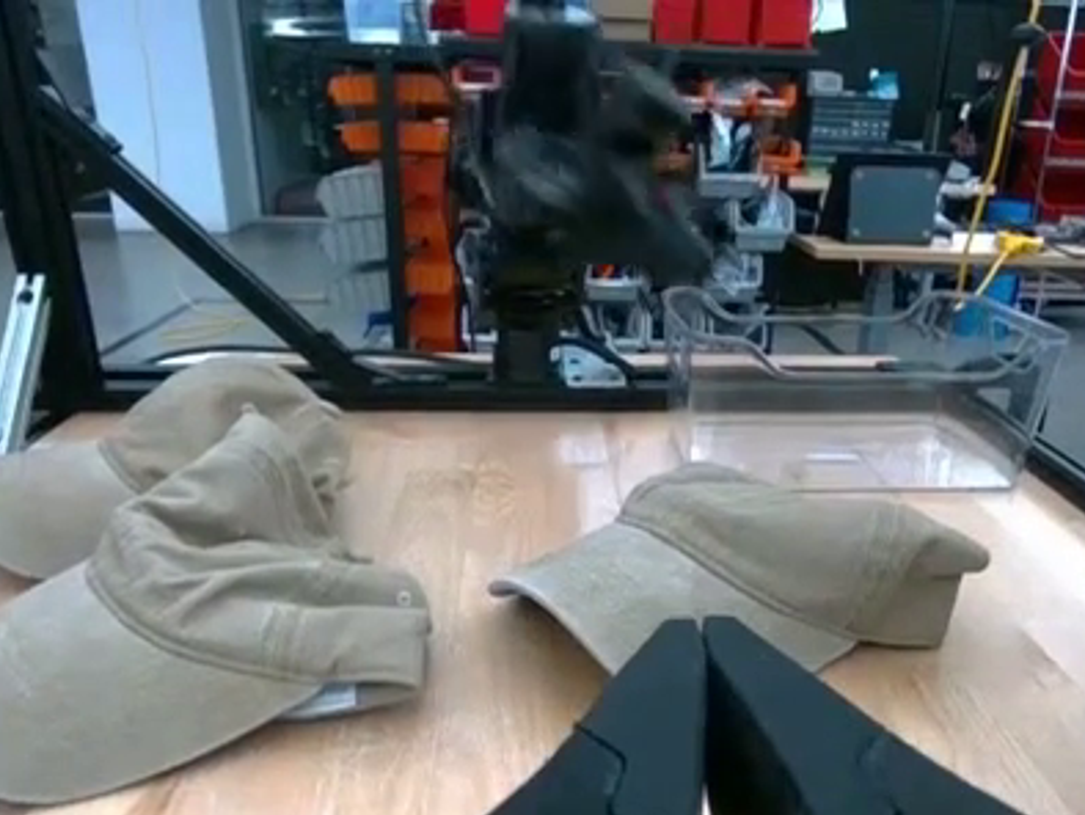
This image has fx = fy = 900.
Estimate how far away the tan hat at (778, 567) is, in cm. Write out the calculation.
Real size ≈ 20.7 cm
Opposite edges: (521, 567), (984, 567)
Size in the image = 984 - 521 = 463 px
Depth = focal length · real size / size in the image = 900 · 20.7 / 463 = 40.2 cm
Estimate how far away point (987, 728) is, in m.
0.366
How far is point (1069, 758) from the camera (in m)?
0.349
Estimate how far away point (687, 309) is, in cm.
63.0
